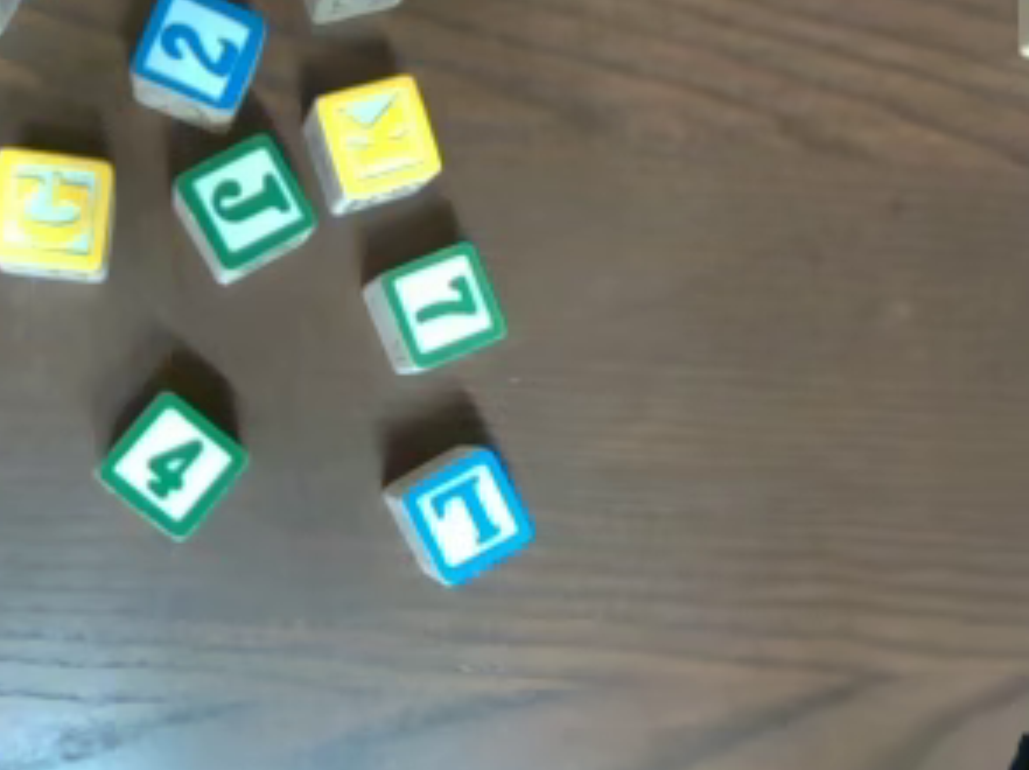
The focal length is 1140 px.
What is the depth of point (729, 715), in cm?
37.6
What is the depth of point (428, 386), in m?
0.356
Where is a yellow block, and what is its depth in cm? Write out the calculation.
Location: (50, 208)
Opposite edges: (42, 273), (59, 155)
Span in the image = √((59 − 42)² + (273 − 155)²) = 119 px
Physical span ≈ 3.2 cm
Distance from the camera = focal length × physical span ÷ span in the image = 1140 × 3.2 ÷ 119 = 30.7 cm
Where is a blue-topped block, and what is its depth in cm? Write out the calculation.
Location: (197, 54)
Opposite edges: (175, 113), (219, 3)
Span in the image = √((219 − 175)² + (113 − 3)²) = 118 px
Physical span ≈ 3.3 cm
Distance from the camera = focal length × physical span ÷ span in the image = 1140 × 3.3 ÷ 118 = 31.9 cm
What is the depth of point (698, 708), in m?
0.373
